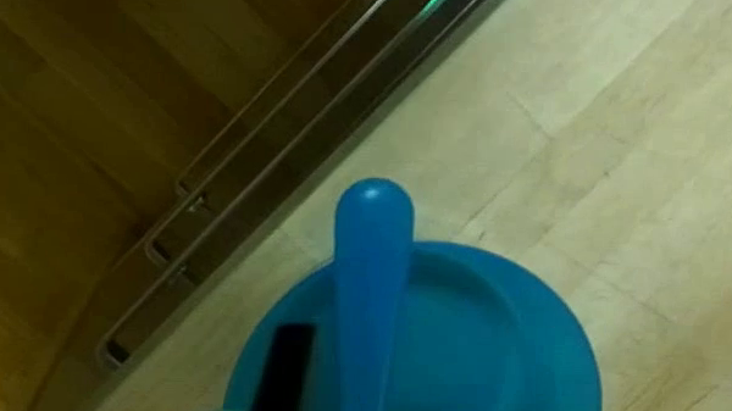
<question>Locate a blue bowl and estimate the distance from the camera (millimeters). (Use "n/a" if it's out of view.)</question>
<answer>(506, 403), 300mm</answer>
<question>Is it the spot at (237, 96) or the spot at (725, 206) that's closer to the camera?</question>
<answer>the spot at (725, 206)</answer>
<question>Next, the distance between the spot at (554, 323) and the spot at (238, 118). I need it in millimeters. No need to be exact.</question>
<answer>approximately 934mm</answer>
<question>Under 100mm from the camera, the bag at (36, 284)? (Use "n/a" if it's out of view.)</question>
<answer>n/a</answer>
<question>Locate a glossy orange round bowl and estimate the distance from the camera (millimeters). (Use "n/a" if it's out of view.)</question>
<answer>n/a</answer>
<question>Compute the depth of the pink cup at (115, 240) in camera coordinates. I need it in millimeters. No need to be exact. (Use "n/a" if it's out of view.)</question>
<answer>n/a</answer>
